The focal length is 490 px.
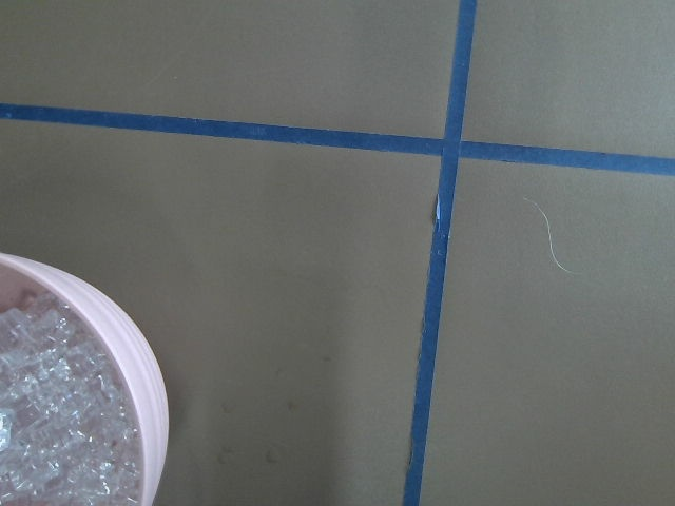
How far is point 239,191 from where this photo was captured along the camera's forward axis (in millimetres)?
312

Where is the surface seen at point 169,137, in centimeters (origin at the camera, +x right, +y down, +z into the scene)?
(-10.9, -7.3, 31.4)

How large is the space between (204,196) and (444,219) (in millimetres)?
154

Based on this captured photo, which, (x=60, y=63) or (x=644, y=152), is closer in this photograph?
(x=644, y=152)

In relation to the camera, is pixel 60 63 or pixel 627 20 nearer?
pixel 627 20

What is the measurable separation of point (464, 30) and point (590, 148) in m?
0.105

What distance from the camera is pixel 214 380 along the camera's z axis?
318mm

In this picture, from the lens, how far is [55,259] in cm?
32.3

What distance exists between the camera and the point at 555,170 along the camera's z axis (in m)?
0.297

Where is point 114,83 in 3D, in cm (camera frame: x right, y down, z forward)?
(-14.5, -10.9, 31.6)

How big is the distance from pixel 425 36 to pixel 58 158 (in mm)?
249

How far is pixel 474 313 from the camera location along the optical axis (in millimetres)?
304

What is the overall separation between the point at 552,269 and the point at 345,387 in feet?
0.487

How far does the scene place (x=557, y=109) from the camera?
0.295 metres

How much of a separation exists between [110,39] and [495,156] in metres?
0.257

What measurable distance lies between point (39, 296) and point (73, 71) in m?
0.147

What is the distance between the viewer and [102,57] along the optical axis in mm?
315

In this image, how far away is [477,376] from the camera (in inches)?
12.03

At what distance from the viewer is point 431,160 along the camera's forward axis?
0.302m

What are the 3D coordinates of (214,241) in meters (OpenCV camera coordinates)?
(-0.080, -0.006, 0.314)
